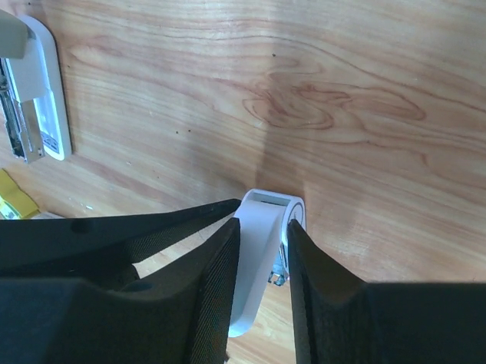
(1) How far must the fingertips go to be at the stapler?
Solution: Around 176 millimetres to the stapler.
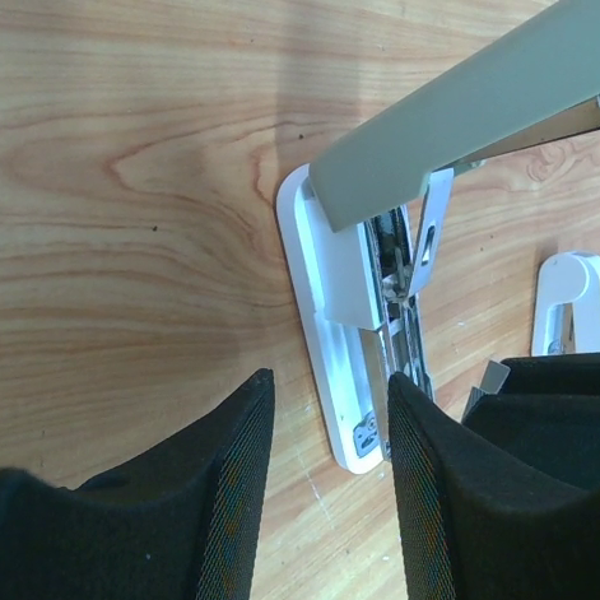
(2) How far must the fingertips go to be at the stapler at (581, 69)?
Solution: Around 94 millimetres to the stapler at (581, 69).
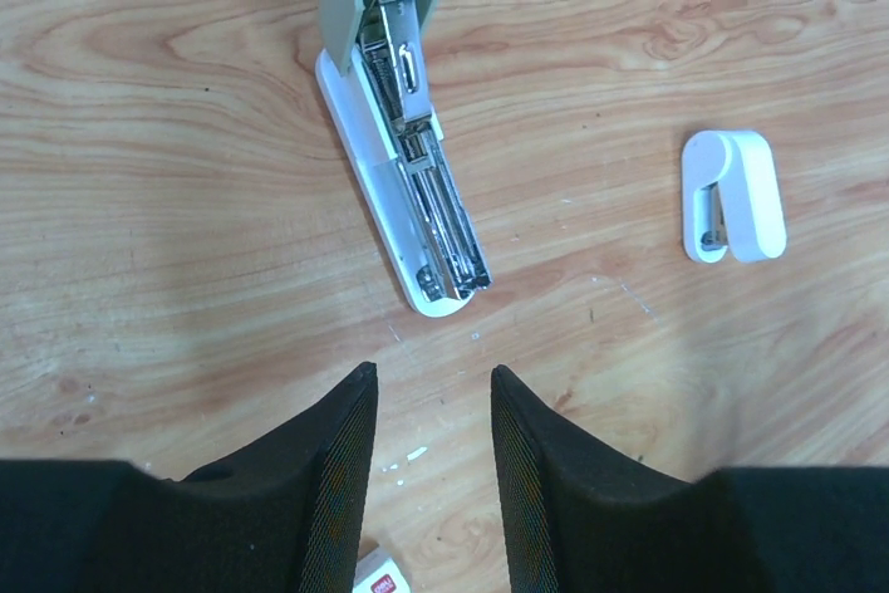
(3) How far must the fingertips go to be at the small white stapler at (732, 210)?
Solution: Around 192 millimetres to the small white stapler at (732, 210).
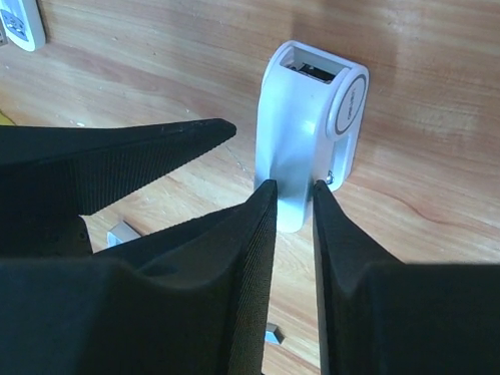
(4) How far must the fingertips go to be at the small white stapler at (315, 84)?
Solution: Around 40 millimetres to the small white stapler at (315, 84).
